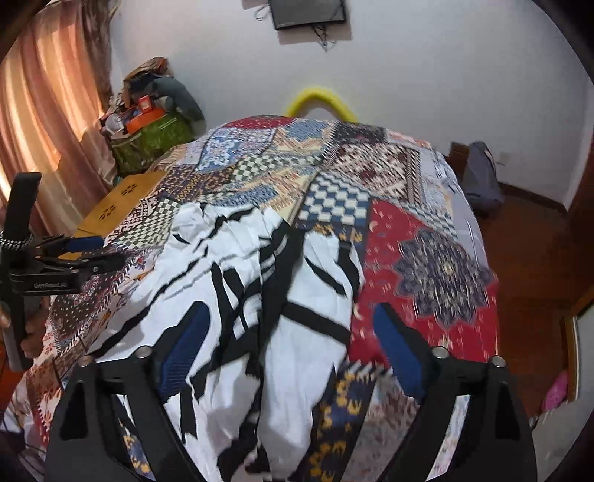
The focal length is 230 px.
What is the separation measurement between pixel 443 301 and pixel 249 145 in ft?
1.991

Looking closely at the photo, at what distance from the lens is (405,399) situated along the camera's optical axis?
0.462 ft

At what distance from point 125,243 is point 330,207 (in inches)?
17.25

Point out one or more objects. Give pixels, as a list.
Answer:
- curtain (45, 111)

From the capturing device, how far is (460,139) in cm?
101.9

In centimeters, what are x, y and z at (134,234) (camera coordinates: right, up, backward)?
(-37.5, 2.9, -46.6)

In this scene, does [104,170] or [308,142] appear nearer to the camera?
[308,142]

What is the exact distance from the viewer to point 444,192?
1.299ft

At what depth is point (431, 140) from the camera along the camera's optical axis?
111.4cm

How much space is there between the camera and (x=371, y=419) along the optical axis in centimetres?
14.3

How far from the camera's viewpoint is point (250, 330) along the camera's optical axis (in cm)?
17.7

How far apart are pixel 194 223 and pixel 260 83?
1344mm

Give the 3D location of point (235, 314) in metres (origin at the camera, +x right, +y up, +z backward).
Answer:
(-0.046, -0.058, -0.187)

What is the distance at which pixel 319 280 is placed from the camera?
211mm

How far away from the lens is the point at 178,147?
101.1cm

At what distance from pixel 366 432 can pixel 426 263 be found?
0.565 ft

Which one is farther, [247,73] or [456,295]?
[247,73]

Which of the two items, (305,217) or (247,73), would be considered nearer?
(305,217)
